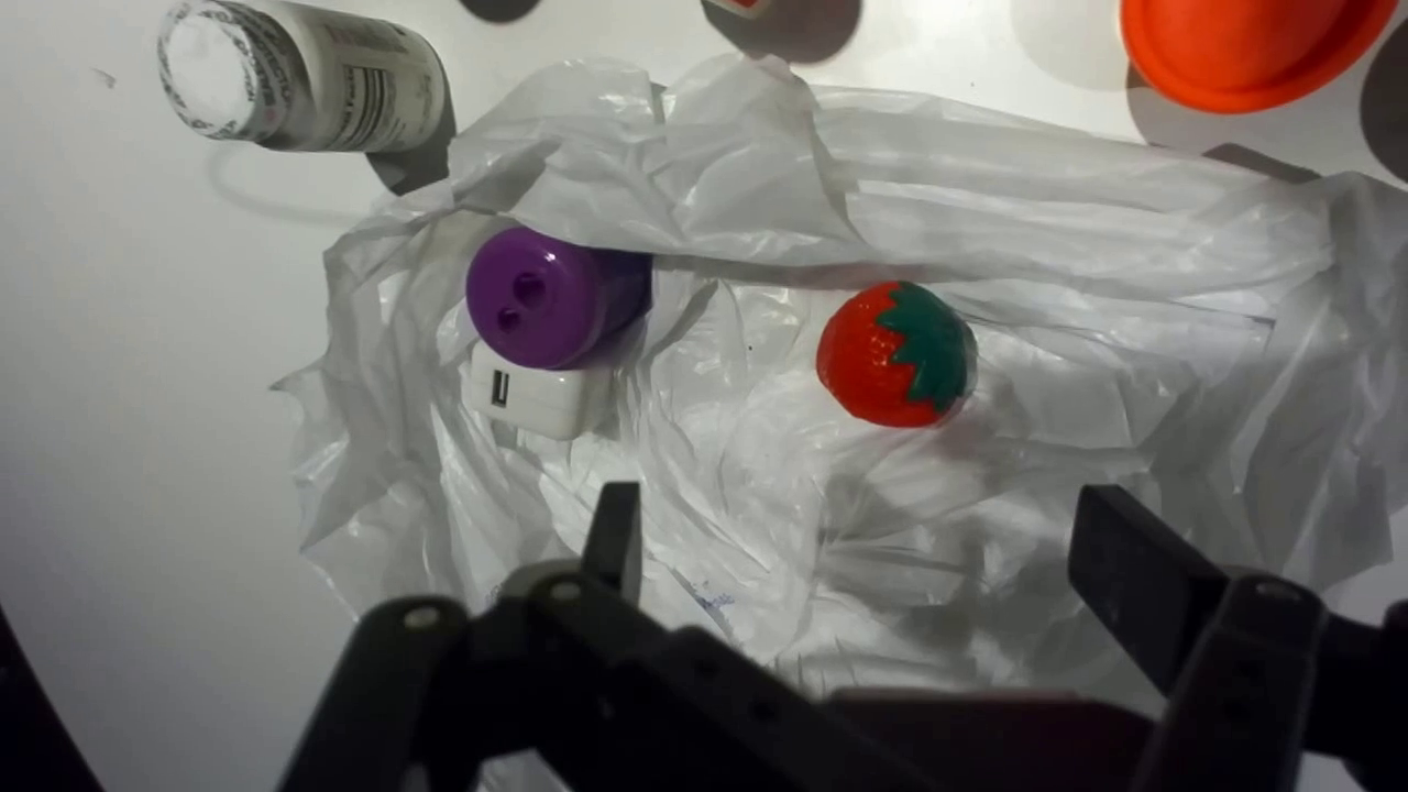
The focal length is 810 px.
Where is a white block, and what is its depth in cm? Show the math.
Position in the image: (538, 402)
Edge pixels: (463, 379), (609, 407)
Span in pixels = √((609 - 463)² + (407 - 379)²) = 149 px
Real span ≈ 5.3 cm
Distance from the camera = focal length × real span / span in pixels = 810 × 5.3 / 149 = 28.8 cm
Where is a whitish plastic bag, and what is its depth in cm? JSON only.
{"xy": [727, 176], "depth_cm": 22.1}
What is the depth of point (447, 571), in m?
0.30
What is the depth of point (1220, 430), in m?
0.23
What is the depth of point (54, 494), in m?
0.49
